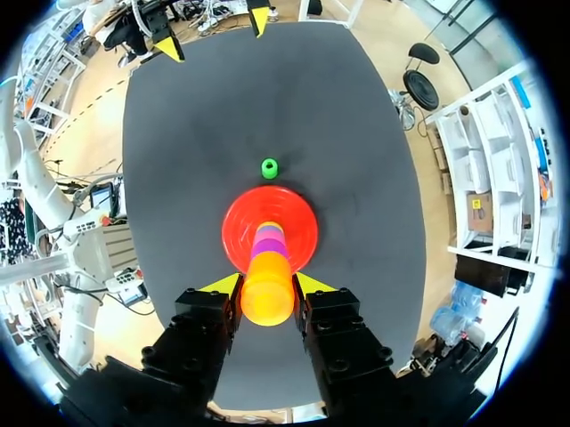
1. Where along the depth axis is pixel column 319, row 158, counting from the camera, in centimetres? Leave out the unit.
34.5
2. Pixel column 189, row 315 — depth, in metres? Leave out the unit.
0.071
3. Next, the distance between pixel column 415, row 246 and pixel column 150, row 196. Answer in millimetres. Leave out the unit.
609
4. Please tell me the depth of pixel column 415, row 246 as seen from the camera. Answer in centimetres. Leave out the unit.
34.7
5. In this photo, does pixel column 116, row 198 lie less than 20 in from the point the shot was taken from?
nope
